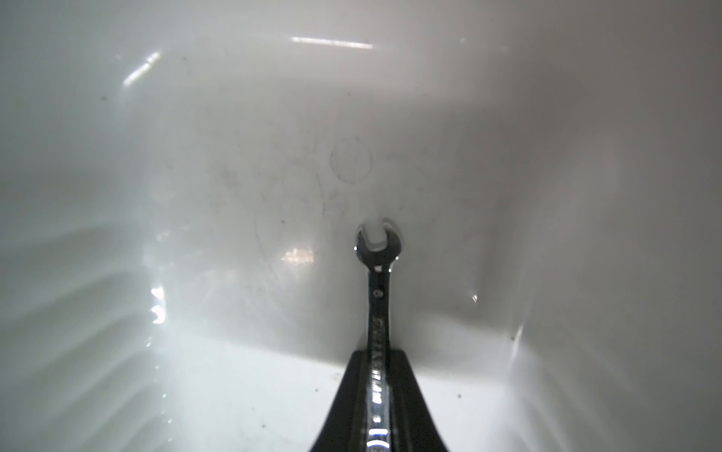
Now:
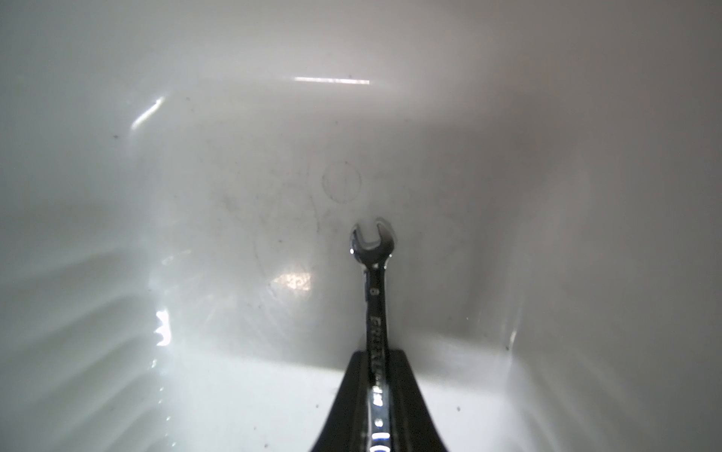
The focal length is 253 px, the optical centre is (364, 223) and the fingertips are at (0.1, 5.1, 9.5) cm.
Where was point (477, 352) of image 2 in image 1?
[481, 340]
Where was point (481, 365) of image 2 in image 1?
[485, 354]
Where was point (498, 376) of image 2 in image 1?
[502, 365]
